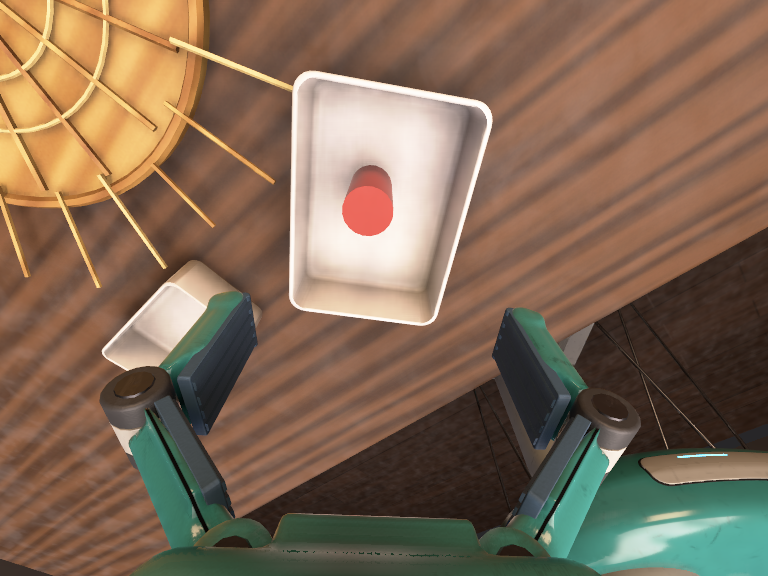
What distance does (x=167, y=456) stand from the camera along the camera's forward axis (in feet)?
0.23

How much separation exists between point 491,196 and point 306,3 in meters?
0.20

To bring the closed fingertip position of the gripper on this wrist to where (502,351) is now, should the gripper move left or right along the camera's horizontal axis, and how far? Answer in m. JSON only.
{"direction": "right", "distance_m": 0.048}

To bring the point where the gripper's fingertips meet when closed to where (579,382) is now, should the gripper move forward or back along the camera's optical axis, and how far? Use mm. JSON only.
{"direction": "back", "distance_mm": 37}

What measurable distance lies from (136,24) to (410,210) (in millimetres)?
235

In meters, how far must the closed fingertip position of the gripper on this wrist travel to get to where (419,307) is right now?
0.19

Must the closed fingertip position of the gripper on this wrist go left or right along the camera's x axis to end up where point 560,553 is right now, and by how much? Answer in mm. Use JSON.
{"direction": "right", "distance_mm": 38}

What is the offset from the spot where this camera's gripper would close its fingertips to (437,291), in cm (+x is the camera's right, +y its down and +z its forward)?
(4.9, -1.1, 16.1)

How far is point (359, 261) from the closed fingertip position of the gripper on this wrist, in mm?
205

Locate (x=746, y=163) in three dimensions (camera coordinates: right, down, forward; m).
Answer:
(0.309, -0.106, 0.291)

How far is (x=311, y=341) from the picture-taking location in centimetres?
39.3

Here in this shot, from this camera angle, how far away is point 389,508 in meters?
1.97

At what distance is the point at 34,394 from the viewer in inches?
17.29

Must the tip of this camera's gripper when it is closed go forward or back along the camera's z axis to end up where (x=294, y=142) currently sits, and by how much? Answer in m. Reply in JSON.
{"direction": "forward", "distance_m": 0.093}

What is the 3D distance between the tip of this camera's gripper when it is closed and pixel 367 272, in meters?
0.21

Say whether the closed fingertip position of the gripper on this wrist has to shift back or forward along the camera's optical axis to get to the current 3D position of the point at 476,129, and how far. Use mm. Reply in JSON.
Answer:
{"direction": "forward", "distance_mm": 109}

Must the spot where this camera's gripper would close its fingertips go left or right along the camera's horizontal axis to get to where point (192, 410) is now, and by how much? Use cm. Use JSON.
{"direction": "left", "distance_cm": 5.1}

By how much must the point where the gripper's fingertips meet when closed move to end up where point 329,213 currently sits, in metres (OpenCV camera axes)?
(-0.047, -0.082, 0.175)

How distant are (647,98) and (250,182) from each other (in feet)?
1.08

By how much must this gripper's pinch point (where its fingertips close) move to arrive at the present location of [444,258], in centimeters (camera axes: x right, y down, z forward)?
(5.3, -3.9, 15.2)
